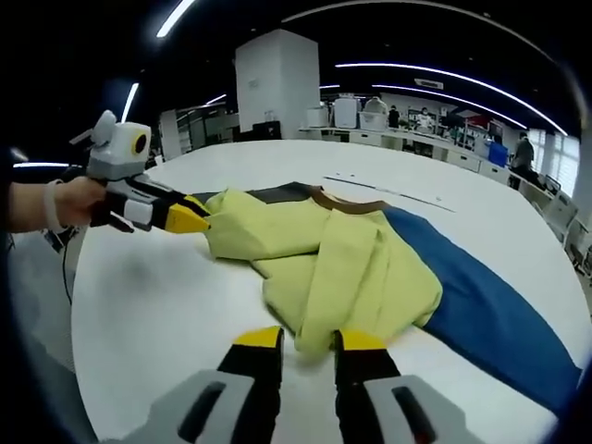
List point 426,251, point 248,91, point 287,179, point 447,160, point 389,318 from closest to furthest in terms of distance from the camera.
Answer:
point 389,318, point 426,251, point 287,179, point 447,160, point 248,91

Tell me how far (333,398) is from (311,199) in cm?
27.3

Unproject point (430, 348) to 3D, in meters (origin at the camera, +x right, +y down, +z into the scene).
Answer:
(0.092, 0.083, 0.106)

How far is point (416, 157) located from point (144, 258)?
0.920 metres

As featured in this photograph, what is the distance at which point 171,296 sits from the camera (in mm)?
154

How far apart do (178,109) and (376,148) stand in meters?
6.204

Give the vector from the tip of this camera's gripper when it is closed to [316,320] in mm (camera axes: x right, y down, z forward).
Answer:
(-5, -2, -10)

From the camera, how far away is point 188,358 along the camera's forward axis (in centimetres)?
10.5

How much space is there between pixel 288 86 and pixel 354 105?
1029 millimetres

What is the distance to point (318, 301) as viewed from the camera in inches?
5.18

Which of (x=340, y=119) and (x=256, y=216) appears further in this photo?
(x=340, y=119)

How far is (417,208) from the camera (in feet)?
0.952

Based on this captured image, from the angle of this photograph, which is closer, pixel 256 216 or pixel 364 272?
pixel 364 272

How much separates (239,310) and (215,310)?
0.073 feet

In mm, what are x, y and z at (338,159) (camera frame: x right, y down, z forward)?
(102, -249, 587)

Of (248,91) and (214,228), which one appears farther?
(248,91)

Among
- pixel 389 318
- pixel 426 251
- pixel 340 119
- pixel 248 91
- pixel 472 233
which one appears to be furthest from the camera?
pixel 248 91

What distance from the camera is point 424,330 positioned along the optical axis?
119 mm

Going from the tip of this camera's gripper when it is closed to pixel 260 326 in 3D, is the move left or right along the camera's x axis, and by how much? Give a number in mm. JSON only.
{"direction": "left", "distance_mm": 46}

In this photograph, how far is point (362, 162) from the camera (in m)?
0.556

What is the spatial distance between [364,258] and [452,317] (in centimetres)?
9.8

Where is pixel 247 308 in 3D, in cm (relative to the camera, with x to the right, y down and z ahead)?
(-4.9, 5.9, 14.9)

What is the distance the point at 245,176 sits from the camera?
0.476 metres

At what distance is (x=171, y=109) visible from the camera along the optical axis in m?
3.788

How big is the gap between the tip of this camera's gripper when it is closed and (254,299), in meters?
0.063

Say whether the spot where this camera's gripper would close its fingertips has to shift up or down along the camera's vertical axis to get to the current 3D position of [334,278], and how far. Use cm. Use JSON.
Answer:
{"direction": "up", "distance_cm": 2.2}

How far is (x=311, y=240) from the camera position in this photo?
0.203m
